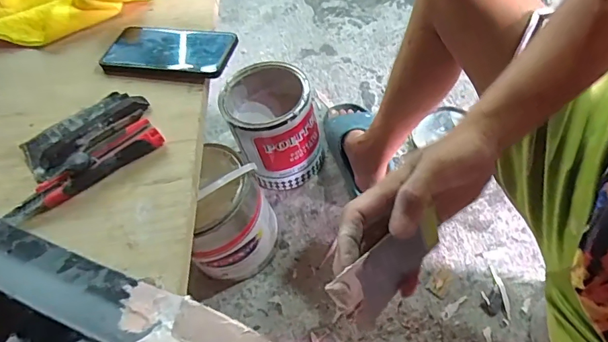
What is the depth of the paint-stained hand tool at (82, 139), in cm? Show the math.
Opposite edges: (28, 166), (141, 96)
Real size across the line of sight ≈ 15.1 cm
Size in pixels = √((141 − 28)² + (166 − 96)²) = 133 px
Focal length ≈ 440 px
Distance from the camera = focal length × real size / size in pixels = 440 × 15.1 / 133 = 50.0 cm
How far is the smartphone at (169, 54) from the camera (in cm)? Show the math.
Opposite edges: (106, 51), (230, 58)
Real size across the line of sight ≈ 16.1 cm
Size in pixels = √((230 − 106)² + (58 − 51)²) = 124 px
Distance from the camera = focal length × real size / size in pixels = 440 × 16.1 / 124 = 57.1 cm
